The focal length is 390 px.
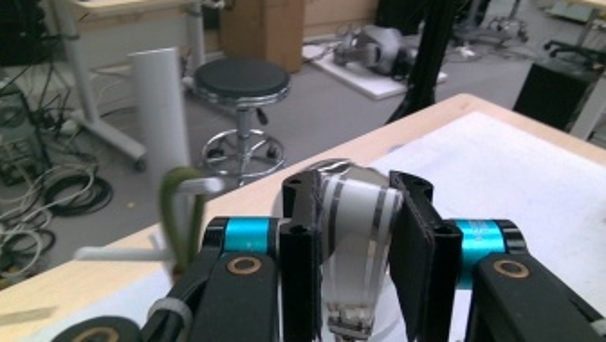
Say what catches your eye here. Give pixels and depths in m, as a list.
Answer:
- silvery striped strap (358, 240): 0.102 m

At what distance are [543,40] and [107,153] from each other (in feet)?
12.831

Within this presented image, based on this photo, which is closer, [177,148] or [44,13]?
[177,148]

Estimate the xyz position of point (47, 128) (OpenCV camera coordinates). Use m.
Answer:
(-1.108, -0.183, 1.737)

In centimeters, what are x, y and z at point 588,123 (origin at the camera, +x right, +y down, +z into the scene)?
(144.2, -24.1, 192.1)

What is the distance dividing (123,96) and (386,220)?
226.3 cm

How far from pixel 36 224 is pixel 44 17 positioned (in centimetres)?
159.1

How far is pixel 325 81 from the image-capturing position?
2.481 metres

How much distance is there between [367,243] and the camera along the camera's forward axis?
101 millimetres

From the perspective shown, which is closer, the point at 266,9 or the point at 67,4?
the point at 67,4

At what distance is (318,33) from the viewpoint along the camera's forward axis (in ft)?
10.564

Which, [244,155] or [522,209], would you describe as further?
[244,155]

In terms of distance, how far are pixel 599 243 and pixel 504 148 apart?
0.748 feet

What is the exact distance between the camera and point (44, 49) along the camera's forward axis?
7.657ft

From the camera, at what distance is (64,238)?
1270 millimetres

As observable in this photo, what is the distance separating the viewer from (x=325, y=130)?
1.970 metres

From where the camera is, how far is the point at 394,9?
130.36 inches

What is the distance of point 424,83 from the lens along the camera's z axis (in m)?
1.575
